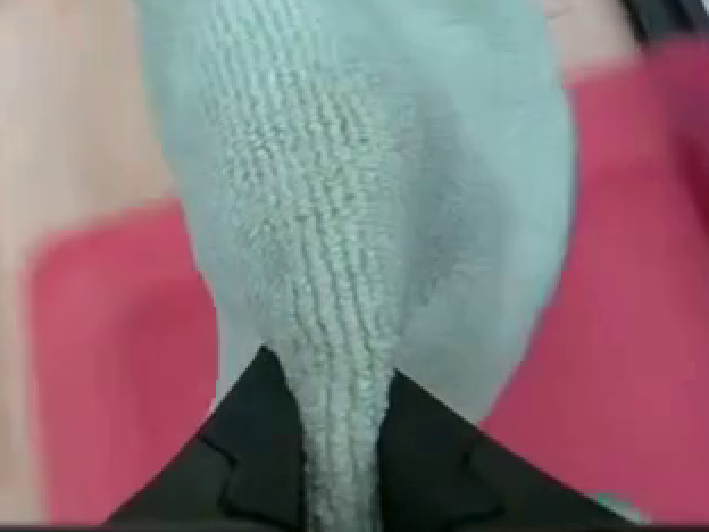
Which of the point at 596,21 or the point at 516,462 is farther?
the point at 596,21

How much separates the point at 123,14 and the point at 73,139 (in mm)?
69

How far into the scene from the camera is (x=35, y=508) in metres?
0.301

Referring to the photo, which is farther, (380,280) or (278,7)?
(278,7)

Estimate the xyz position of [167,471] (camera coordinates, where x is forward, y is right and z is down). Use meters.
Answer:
(0.065, -0.017, 0.019)

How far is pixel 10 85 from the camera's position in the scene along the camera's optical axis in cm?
35.3

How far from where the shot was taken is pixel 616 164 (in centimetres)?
29.6

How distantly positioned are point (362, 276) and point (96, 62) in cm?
30.0

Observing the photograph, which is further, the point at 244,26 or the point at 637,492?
the point at 637,492

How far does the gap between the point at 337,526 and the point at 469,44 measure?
11.4 cm

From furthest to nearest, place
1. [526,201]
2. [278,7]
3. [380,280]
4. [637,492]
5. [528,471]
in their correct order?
[637,492] > [526,201] > [278,7] > [380,280] > [528,471]

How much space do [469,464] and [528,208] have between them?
9.9cm

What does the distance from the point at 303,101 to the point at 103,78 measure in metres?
0.273

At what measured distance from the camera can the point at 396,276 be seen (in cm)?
10.0

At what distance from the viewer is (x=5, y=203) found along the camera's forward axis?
0.337 metres

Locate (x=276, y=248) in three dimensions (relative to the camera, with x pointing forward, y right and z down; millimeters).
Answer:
(98, -11, -2)

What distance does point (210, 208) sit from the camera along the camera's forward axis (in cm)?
11.0

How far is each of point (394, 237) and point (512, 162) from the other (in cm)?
6.6

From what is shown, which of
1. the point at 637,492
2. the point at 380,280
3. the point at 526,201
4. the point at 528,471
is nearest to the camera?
the point at 528,471

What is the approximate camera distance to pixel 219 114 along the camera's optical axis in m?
0.110

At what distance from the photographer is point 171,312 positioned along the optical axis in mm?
311

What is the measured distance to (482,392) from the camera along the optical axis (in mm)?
143

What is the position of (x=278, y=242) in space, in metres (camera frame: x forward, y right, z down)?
(0.099, -0.011, -0.003)
